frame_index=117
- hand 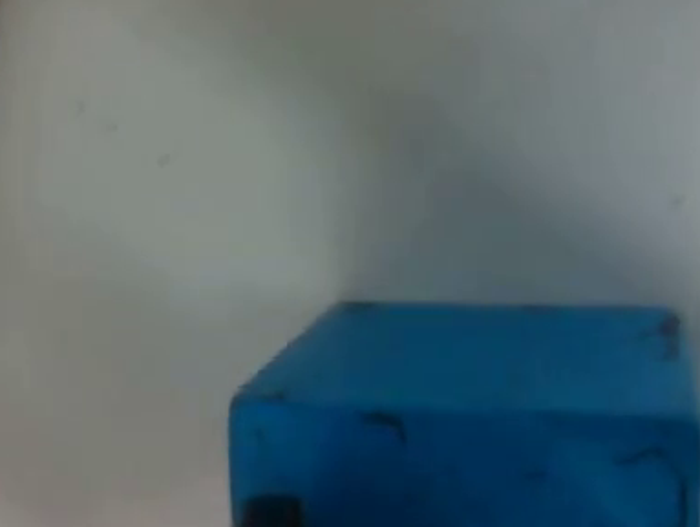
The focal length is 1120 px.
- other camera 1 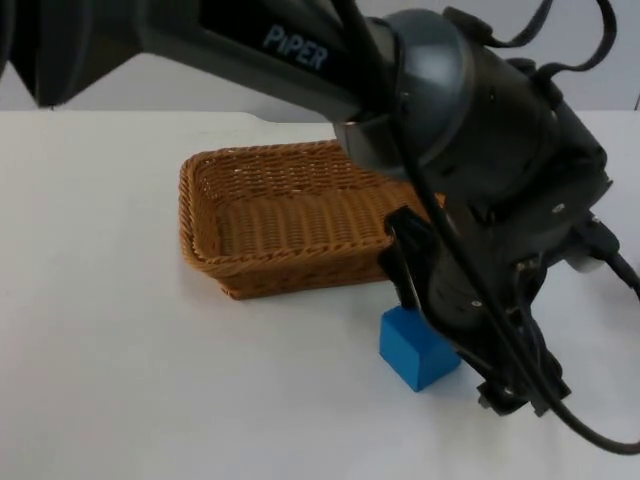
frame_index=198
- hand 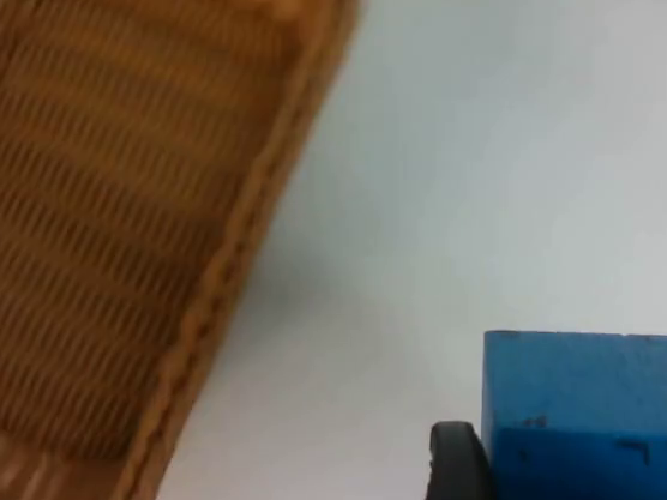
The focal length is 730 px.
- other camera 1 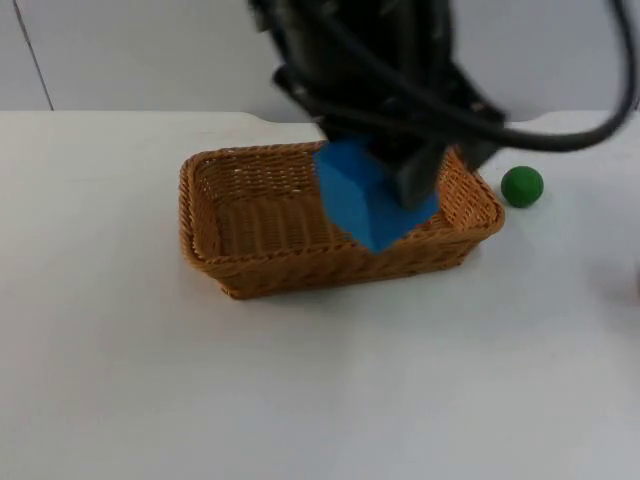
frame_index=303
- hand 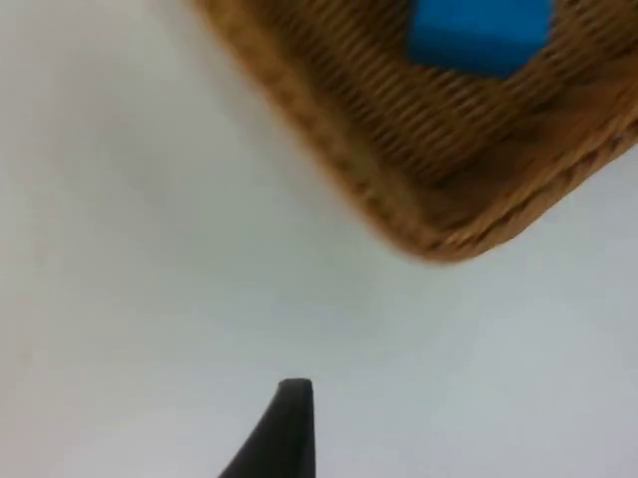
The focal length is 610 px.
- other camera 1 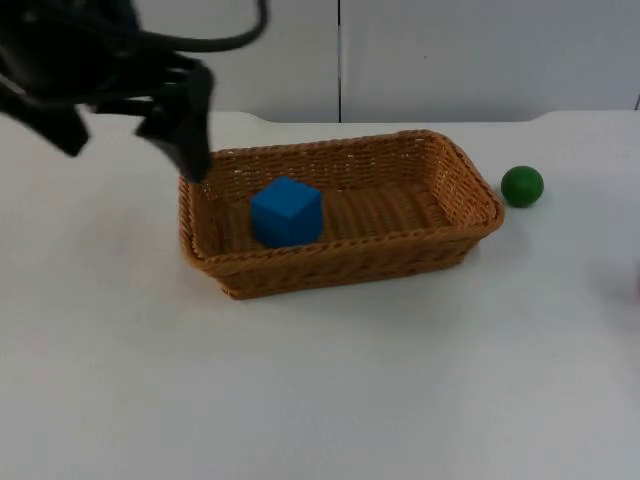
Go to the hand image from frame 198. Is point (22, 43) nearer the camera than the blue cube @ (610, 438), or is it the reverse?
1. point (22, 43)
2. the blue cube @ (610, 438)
2
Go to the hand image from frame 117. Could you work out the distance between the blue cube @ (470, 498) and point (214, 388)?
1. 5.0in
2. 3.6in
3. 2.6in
3
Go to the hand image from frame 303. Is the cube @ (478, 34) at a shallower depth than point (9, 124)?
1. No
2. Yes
2
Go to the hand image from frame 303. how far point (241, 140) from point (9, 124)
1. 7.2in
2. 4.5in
2
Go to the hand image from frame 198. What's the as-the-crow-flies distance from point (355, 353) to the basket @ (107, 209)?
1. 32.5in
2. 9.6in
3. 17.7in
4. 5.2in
4
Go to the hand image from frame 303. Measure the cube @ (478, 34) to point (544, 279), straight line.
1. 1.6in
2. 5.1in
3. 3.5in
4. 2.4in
2
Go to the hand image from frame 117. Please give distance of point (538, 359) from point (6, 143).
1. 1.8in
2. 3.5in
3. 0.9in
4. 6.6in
2
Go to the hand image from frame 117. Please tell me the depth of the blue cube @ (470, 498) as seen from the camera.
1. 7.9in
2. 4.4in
2
